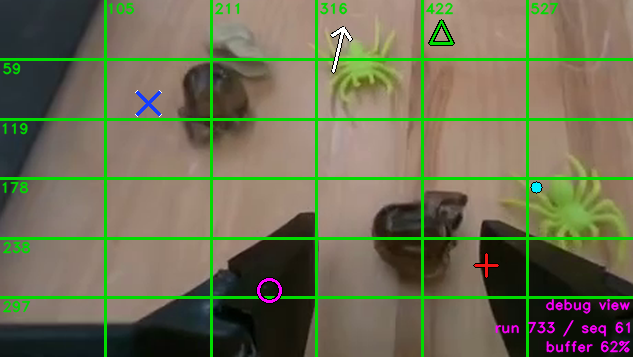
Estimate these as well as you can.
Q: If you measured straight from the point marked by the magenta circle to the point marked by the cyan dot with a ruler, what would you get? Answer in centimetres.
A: around 8.6cm
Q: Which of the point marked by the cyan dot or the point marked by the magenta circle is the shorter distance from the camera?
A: the point marked by the magenta circle
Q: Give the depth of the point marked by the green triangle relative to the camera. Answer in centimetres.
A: around 14.8cm
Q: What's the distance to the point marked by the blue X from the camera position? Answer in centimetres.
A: around 15.5cm
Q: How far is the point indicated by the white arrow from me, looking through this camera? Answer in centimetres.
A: around 15.6cm
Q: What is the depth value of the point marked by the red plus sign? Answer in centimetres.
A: around 9.8cm
